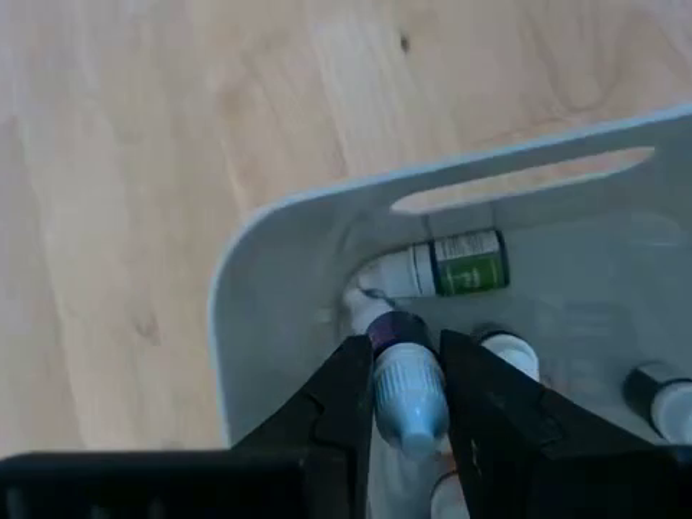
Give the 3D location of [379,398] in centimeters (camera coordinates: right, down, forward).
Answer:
(0.6, 2.6, 8.8)

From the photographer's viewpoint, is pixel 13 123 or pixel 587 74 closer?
pixel 587 74

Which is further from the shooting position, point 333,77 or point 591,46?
point 333,77

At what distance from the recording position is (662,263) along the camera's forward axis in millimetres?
144

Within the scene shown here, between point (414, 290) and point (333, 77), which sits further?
point (333, 77)

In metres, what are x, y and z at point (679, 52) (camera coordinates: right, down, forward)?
(0.110, -0.068, 0.151)

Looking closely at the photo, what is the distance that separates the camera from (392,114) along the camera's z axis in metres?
0.174

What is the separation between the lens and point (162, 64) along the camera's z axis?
7.95 inches

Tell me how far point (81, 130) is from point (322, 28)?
11.6 cm

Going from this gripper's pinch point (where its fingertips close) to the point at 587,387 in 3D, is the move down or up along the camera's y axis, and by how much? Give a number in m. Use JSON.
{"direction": "down", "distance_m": 0.020}

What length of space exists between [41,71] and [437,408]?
0.236 meters

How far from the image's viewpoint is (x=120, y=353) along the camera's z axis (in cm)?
19.6

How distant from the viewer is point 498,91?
165 mm

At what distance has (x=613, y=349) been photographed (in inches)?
5.71

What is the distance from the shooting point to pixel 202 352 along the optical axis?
18.6 centimetres

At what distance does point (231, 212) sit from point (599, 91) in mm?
141

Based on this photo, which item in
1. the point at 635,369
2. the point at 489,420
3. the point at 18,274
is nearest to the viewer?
the point at 489,420

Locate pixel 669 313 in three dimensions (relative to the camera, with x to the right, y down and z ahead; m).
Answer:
(0.101, 0.017, 0.142)

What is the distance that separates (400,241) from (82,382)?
149mm

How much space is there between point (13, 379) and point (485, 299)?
0.206 metres

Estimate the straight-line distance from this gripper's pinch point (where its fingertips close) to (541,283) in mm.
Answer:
69

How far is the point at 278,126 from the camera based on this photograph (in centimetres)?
18.6

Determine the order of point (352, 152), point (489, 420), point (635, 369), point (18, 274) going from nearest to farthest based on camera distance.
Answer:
point (489, 420)
point (635, 369)
point (352, 152)
point (18, 274)

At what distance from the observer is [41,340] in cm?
20.7

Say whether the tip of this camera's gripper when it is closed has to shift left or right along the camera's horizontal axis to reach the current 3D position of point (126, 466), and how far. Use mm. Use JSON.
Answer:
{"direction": "left", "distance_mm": 30}

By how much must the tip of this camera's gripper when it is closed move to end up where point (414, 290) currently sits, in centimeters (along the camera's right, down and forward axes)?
(1.0, -1.0, 4.9)

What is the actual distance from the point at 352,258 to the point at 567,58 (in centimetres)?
10.2
